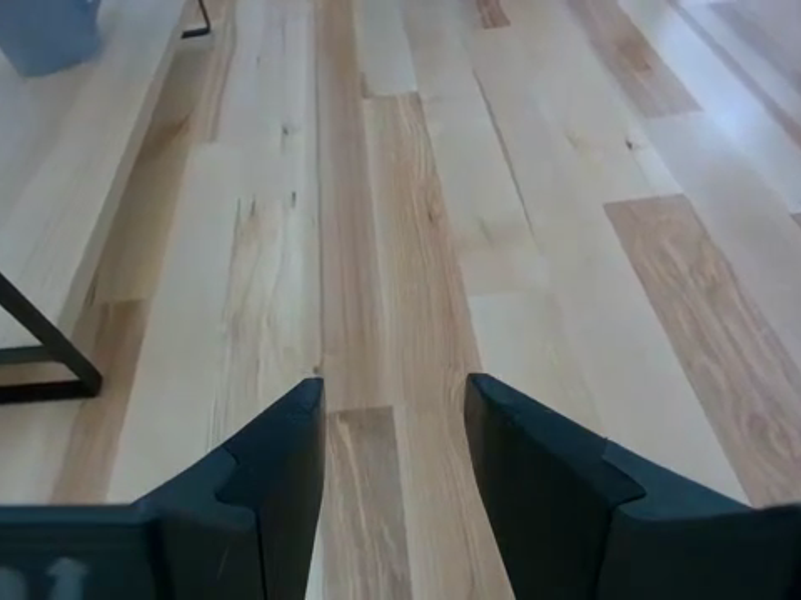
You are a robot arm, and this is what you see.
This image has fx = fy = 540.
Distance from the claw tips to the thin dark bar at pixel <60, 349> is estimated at 196 millimeters.
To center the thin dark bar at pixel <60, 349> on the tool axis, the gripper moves 140 millimeters left and 48 millimeters down.
